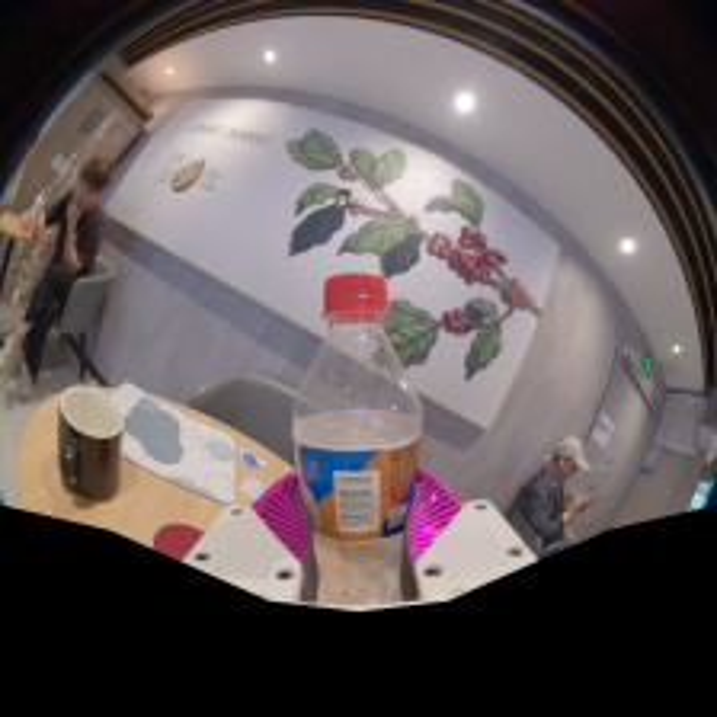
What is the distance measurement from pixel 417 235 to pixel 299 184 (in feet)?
2.15

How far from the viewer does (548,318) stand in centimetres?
134.3

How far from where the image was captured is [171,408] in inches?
17.98

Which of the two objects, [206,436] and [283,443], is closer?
[206,436]

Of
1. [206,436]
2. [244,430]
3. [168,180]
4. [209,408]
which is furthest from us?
[168,180]

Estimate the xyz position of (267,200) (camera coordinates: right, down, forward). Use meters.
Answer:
(-0.462, -0.796, 1.204)

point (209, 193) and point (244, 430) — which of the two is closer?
point (244, 430)

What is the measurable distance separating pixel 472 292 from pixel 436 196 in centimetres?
53.4

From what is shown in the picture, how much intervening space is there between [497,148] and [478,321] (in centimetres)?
102.0

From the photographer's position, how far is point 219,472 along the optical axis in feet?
1.24

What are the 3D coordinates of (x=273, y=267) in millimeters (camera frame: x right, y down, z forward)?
(-399, -424, 1232)

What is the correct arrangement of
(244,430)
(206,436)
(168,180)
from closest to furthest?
1. (206,436)
2. (244,430)
3. (168,180)

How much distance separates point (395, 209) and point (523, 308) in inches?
33.09

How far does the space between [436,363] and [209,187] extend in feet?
5.13

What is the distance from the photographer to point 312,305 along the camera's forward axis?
1.25m

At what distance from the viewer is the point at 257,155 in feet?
3.88

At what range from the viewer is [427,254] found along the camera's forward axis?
4.109ft

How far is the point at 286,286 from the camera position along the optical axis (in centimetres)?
124.1

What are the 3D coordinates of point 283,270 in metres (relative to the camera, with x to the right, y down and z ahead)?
(-0.351, -0.405, 1.234)

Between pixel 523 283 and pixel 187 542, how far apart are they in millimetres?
1634

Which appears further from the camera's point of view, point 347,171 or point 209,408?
point 347,171

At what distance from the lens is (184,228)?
1201 millimetres

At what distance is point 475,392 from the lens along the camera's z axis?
1314 mm
